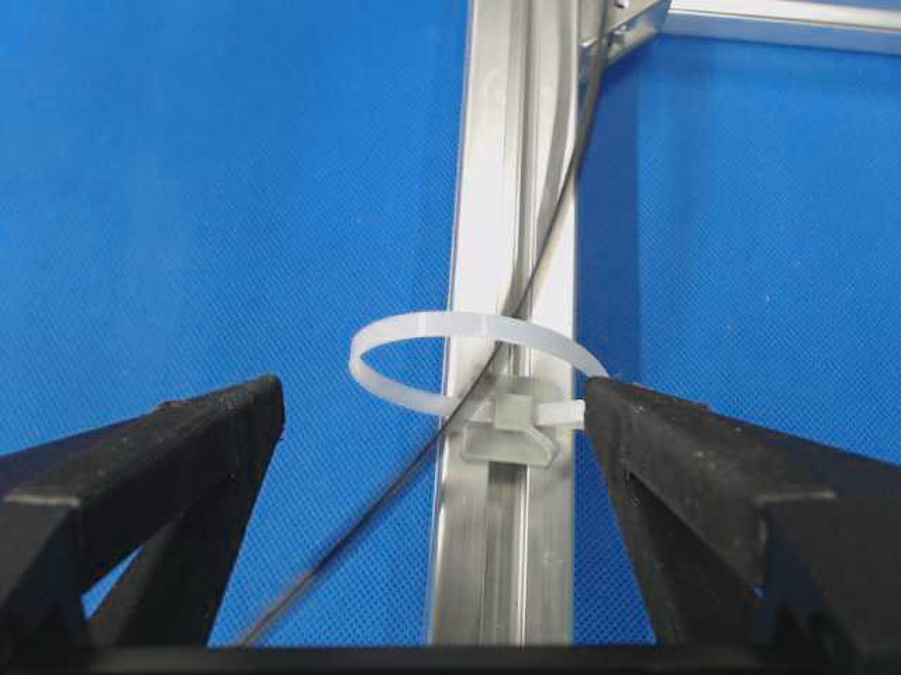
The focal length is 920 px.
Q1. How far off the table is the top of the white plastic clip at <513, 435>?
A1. 1.4 inches.

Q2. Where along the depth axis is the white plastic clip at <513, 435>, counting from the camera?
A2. 7.6 inches.

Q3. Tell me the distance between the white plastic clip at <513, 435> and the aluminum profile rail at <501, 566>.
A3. 1.1 inches.

